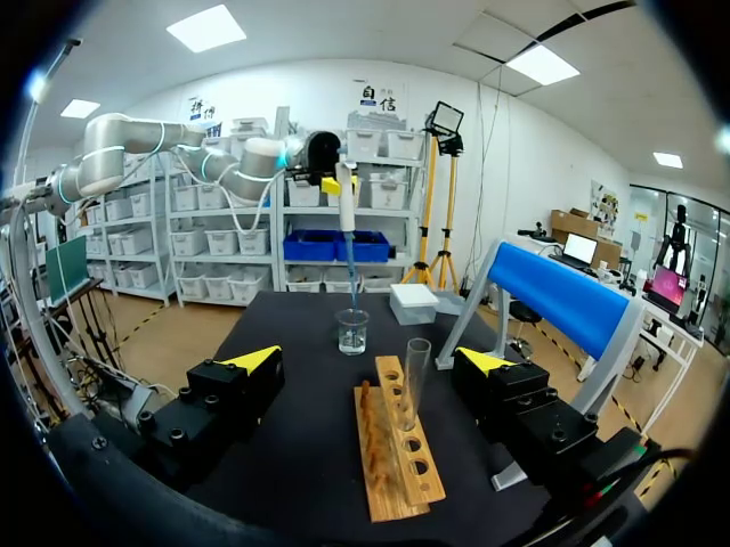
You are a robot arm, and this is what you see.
[request] Tell me how far into the scene pixel x=512, y=300 sits, measured from the camera. Round it.
[reply] 2.1 m
[request] Quick one: depth of pixel x=376, y=226? Round it.
[reply] 2.4 m
[request] Identify the one closer to the camera: pixel x=396, y=376 or pixel x=552, y=153.
[reply] pixel x=396, y=376
[request] Going by depth from the camera, is pixel x=567, y=190 the nearer one relative to pixel x=293, y=317? Reply YES or NO.
[reply] NO
[request] Estimate depth: pixel x=378, y=434. Round it.
[reply] 0.3 m
